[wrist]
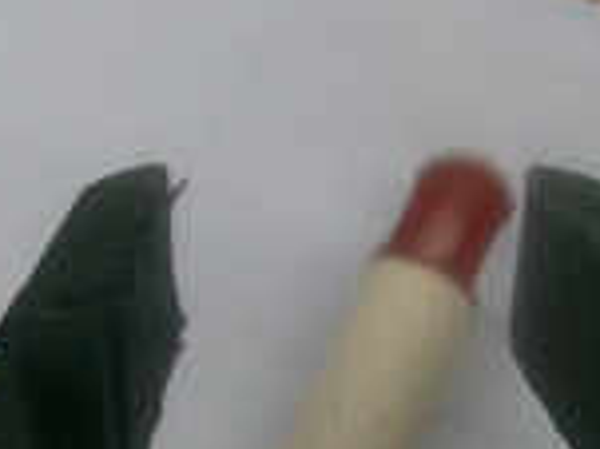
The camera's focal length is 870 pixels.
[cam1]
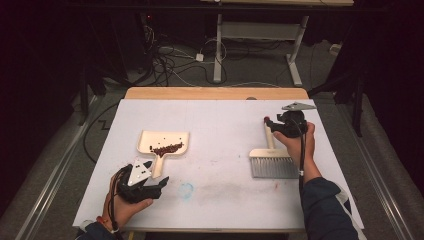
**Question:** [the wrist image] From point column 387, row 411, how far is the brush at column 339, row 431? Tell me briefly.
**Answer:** About 0.4 inches, straight-line.

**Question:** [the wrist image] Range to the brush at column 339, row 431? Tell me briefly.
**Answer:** Its depth is about 6.5 inches.

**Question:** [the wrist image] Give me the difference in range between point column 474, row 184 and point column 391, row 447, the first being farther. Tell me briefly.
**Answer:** About 1.4 inches further away.

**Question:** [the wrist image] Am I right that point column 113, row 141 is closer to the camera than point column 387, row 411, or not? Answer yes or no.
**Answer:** No

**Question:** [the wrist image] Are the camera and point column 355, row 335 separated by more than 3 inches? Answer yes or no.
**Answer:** Yes

